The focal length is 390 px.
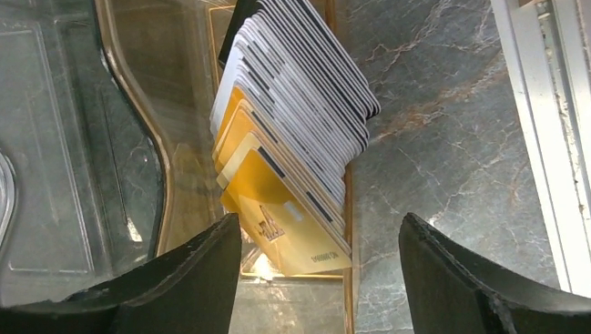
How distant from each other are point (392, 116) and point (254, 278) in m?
0.115

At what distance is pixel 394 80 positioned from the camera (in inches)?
7.07

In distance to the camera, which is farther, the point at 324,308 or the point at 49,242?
the point at 49,242

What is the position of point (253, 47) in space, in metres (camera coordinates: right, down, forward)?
(-0.013, -0.037, 0.123)

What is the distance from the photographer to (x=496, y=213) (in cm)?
18.1

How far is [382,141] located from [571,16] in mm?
123

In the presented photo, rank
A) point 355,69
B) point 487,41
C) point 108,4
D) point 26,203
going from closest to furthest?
point 355,69
point 108,4
point 487,41
point 26,203

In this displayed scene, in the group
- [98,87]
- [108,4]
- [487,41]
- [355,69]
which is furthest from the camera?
[98,87]

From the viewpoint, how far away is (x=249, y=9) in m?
0.125

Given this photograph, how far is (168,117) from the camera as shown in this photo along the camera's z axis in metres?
0.169

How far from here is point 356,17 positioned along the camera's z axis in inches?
7.00

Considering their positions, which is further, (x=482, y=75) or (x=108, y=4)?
(x=482, y=75)

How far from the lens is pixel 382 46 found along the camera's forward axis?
0.178 metres

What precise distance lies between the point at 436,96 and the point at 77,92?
0.188 meters

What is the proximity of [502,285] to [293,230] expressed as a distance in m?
0.089

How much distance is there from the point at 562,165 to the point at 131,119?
24.1 cm

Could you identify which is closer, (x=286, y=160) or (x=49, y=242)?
(x=286, y=160)

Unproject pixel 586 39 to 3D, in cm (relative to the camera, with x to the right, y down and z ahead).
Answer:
(15.2, -6.7, 19.4)

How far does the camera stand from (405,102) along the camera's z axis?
0.181 metres

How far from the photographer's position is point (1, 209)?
25.6 centimetres

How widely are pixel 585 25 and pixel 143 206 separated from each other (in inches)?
10.07

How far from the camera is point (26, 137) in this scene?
0.780ft

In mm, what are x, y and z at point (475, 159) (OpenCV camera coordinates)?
(84, -3, 178)
